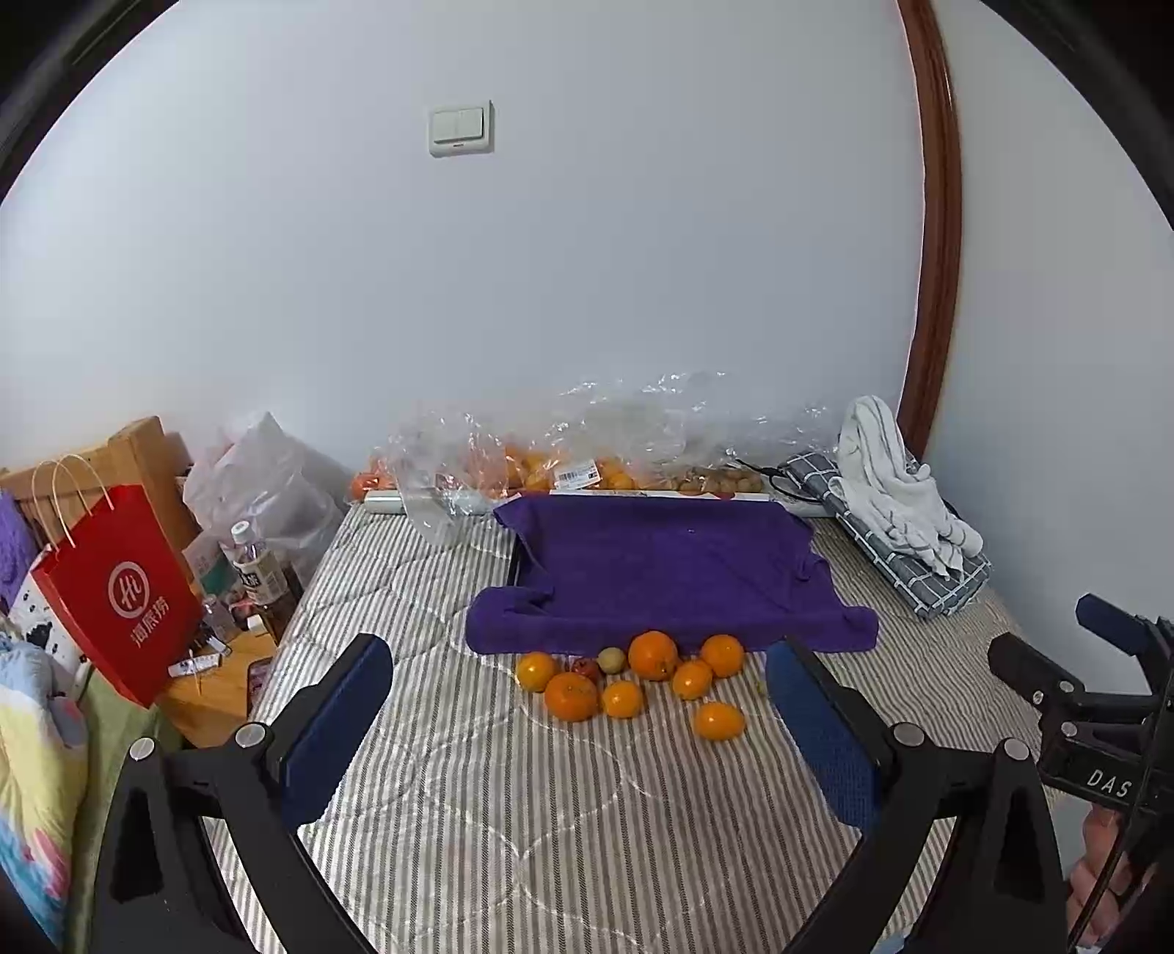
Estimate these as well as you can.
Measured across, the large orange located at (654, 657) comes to 4 cm.
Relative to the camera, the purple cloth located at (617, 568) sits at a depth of 48 cm.
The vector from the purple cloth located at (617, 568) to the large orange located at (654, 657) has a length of 15 cm.
